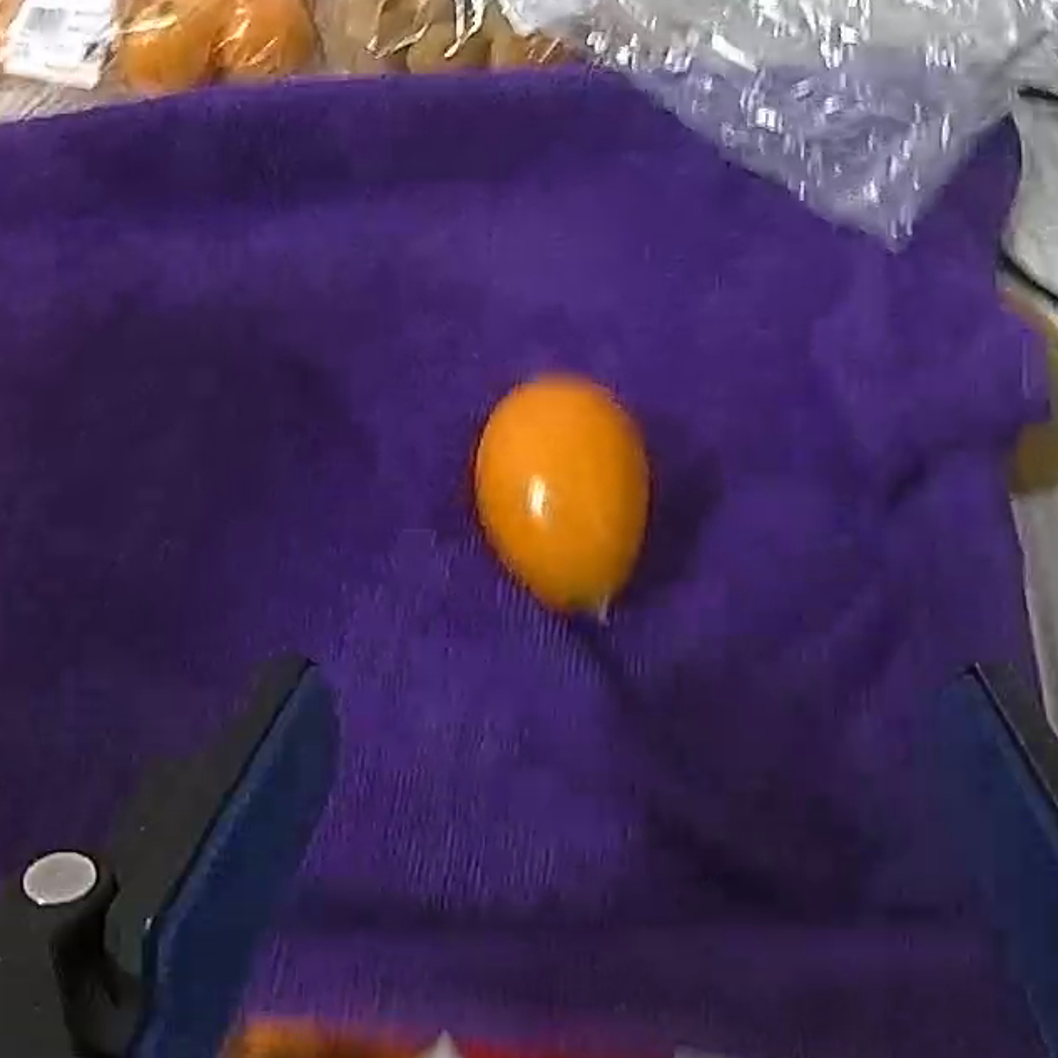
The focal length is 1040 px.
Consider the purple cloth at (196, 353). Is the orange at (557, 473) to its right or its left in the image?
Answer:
right
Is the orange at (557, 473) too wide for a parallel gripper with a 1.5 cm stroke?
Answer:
yes
